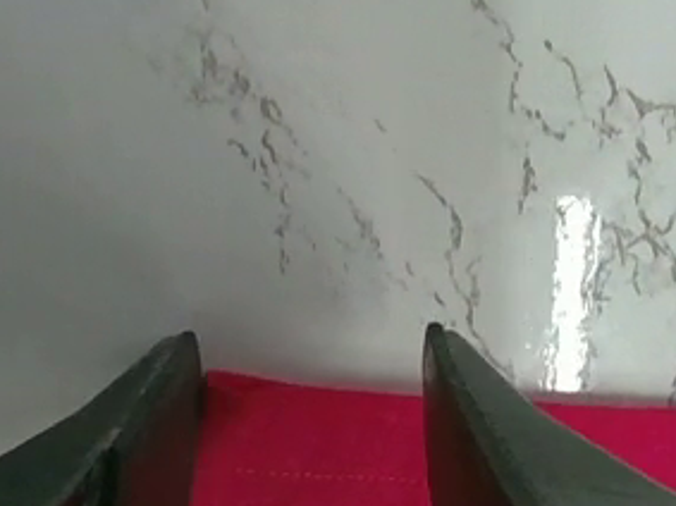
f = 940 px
### From the camera's viewpoint, is the spot at pixel 631,328 closer in than the spot at pixel 232,337?
No

### If I drew a straight line from the spot at pixel 321,134 to the spot at pixel 10,421, how long would it be?
0.067 metres

### Could you check which is nearer to the camera, the spot at pixel 10,421 or the spot at pixel 455,275?
The spot at pixel 10,421

